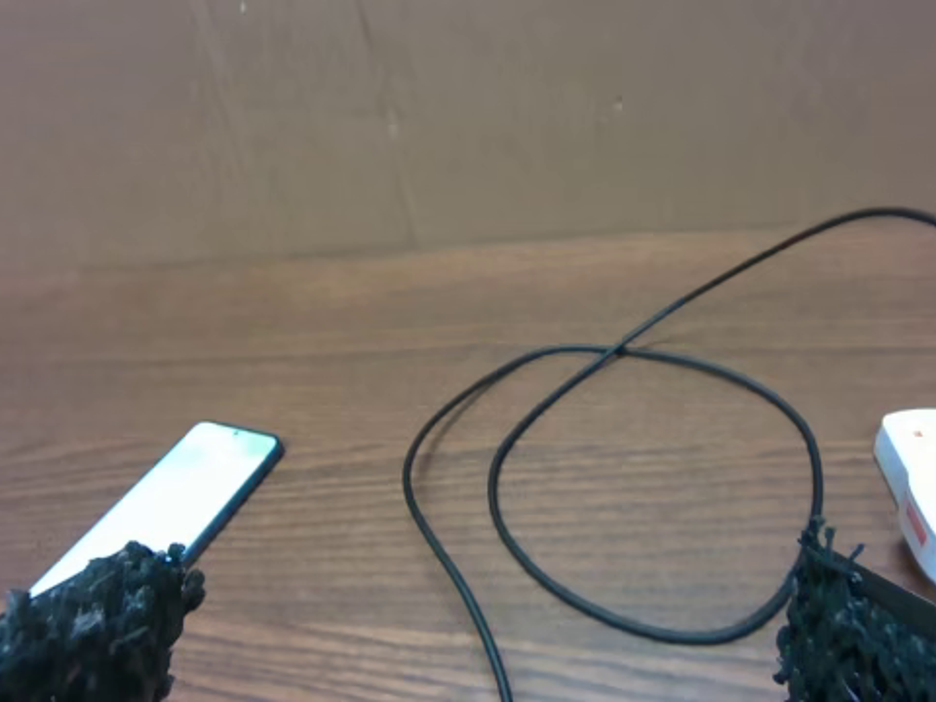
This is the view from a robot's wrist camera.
### Forward distance along the tool axis, fingertips to the phone at (192, 490)?
9.4 in.

### How far apart sideways are the gripper tips and the phone at (192, 490), and in what direction?
Left: 7.2 in.

